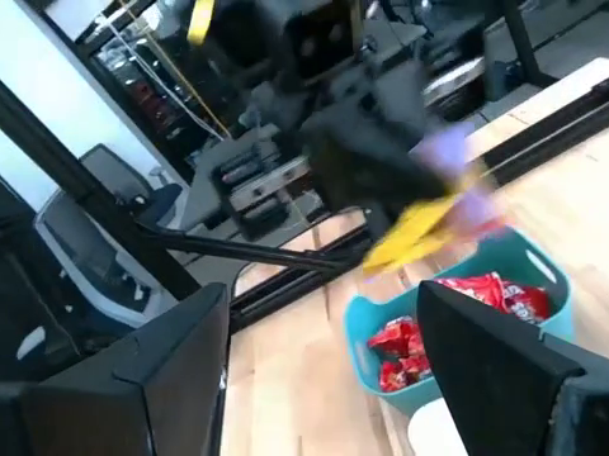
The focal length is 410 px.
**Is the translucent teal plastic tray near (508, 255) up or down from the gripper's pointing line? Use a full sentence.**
In gripper coordinates, pointing straight at the translucent teal plastic tray near (508, 255) requires the gripper to move down.

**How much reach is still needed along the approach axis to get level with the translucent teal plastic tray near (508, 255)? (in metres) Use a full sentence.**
Along where the gripper points, the separation between its tips and the translucent teal plastic tray near (508, 255) is 0.304 metres.

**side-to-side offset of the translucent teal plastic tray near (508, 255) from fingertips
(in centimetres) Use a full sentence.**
The left/right displacement of the translucent teal plastic tray near (508, 255) relative to the tool tip is 22.1 centimetres to the right.

